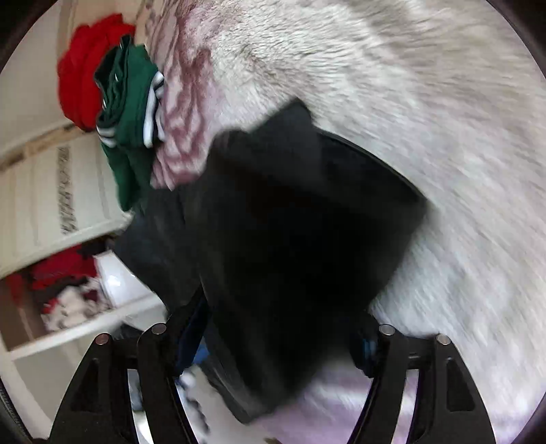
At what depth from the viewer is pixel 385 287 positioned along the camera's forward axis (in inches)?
3.21

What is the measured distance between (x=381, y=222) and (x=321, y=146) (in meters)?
0.036

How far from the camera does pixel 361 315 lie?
86 mm

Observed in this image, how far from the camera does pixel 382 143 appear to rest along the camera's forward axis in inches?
2.53

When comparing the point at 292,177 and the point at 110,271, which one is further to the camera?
the point at 110,271

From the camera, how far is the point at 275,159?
83 millimetres

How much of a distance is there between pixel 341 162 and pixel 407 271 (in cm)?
5.1

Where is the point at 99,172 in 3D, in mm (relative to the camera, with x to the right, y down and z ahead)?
(-1508, -537, 1325)

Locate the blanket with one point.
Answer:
(443, 119)

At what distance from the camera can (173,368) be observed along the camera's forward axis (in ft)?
0.198

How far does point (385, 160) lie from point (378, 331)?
67mm

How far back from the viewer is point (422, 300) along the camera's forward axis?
2.73 inches

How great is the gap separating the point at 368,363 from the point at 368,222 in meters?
0.056

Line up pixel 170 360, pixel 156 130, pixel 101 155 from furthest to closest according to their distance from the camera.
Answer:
1. pixel 101 155
2. pixel 156 130
3. pixel 170 360

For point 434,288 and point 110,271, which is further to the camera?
point 110,271

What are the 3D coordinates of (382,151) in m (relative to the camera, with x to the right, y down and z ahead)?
(0.040, -0.030, 0.065)

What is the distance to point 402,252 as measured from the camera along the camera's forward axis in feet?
0.231

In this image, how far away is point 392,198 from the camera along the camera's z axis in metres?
0.064
